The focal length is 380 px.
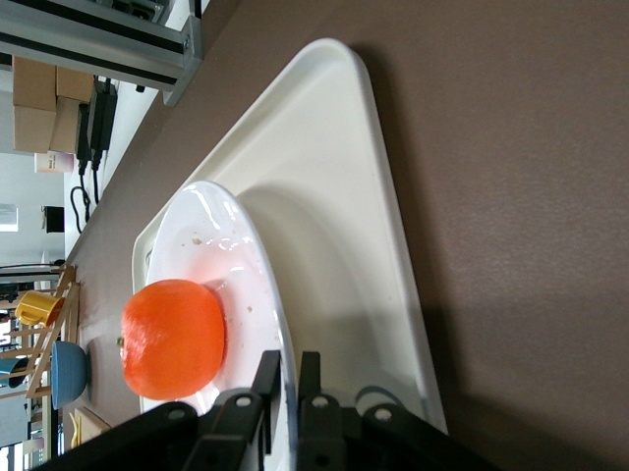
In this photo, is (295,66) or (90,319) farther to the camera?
(90,319)

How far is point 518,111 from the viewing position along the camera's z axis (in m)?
0.114

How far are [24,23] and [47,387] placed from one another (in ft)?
3.236

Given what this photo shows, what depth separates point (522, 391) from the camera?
11.2cm

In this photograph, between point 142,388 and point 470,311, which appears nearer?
point 470,311

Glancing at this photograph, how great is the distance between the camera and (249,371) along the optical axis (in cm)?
22.2

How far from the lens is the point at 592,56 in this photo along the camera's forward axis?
99mm

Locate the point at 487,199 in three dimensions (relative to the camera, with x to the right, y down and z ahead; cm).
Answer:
(5.4, -1.2, 12.1)

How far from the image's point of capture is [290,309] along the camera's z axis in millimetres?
201

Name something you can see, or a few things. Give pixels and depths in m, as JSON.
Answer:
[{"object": "orange", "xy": [173, 340], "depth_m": 0.213}, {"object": "plate", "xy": [227, 255], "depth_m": 0.230}, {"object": "tray", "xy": [325, 195], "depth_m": 0.179}]

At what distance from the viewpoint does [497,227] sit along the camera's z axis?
0.388 ft

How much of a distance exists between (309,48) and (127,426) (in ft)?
0.526

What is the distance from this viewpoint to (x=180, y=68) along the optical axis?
32.0 cm

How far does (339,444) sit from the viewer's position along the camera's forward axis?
3.66 inches

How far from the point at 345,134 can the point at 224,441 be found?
126mm

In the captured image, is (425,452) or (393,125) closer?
(425,452)

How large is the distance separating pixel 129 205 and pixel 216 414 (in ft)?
1.489

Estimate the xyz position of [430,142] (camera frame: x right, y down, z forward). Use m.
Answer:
(0.041, -0.034, 0.137)
